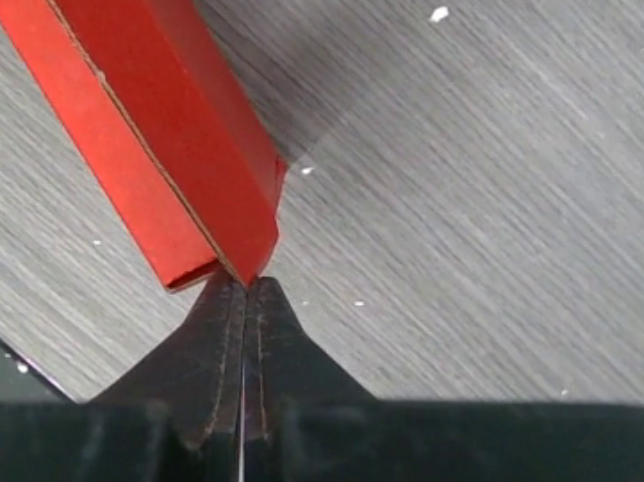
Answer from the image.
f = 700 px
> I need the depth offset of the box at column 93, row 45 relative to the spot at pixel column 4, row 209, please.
-10.7 centimeters.
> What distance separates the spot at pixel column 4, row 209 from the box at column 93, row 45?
13.0 centimeters.
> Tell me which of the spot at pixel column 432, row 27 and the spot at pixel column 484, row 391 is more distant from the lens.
The spot at pixel column 484, row 391.
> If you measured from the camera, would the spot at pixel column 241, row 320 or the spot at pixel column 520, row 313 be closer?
The spot at pixel column 241, row 320.
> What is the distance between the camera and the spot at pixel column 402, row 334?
24.4 centimeters.
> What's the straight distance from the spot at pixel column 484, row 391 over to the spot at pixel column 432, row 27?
12.5 centimeters.
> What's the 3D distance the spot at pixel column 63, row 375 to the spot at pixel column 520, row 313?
16.5 centimeters.
